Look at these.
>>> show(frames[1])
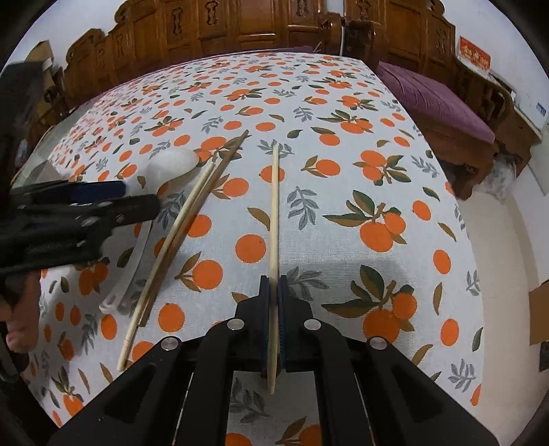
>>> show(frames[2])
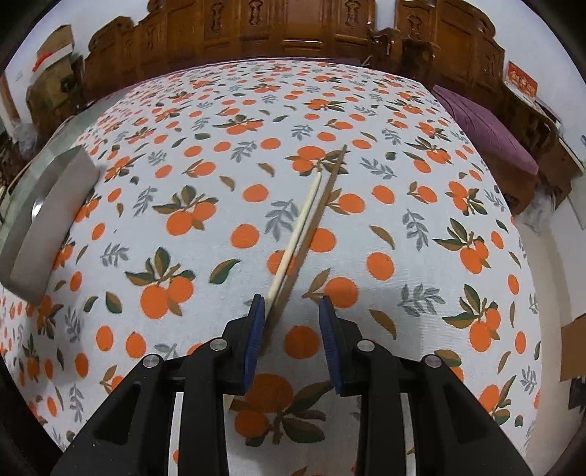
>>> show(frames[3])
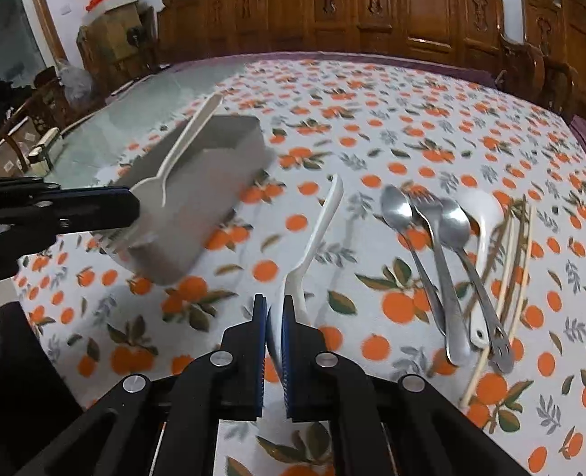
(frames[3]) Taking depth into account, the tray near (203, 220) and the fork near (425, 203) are 207mm apart.
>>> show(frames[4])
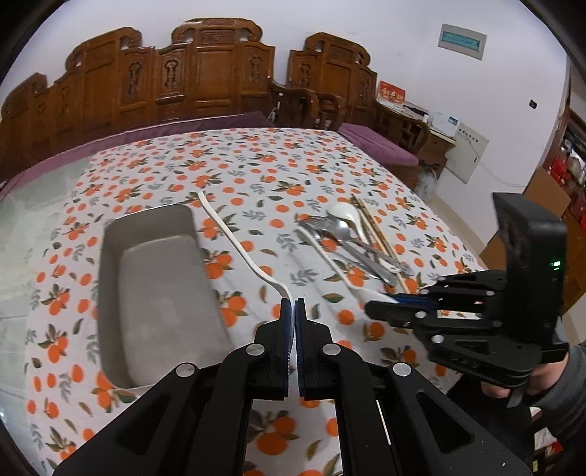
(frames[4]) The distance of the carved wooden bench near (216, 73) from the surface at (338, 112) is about 753mm.
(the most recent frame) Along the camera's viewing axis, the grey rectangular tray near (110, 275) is 198mm out.
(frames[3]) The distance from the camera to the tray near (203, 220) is 241mm.
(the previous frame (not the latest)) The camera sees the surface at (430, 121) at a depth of 362mm.
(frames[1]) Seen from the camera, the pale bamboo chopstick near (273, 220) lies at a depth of 153mm.
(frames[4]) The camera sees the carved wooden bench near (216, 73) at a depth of 923mm.
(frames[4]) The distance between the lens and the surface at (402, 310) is 156mm.
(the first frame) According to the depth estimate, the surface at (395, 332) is 109mm from the camera.
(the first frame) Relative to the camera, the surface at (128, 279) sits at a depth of 135mm.
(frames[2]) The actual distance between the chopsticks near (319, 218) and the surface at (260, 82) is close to 331mm.
